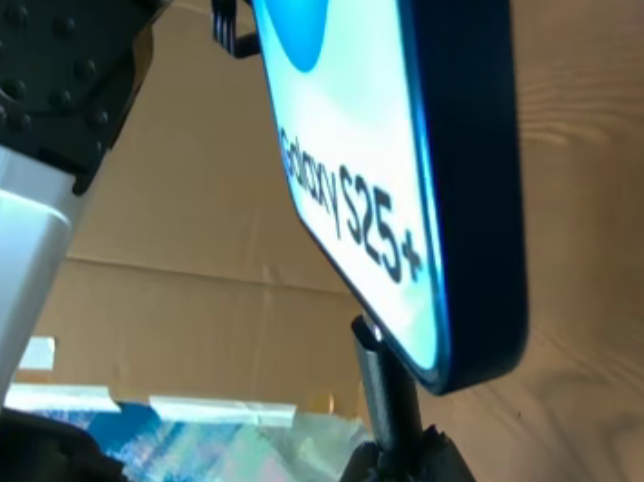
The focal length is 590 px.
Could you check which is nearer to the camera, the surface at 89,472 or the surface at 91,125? the surface at 91,125
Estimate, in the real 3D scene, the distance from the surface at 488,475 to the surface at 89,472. approx. 36.7 centimeters
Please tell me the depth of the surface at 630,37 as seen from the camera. approx. 44.6 centimeters
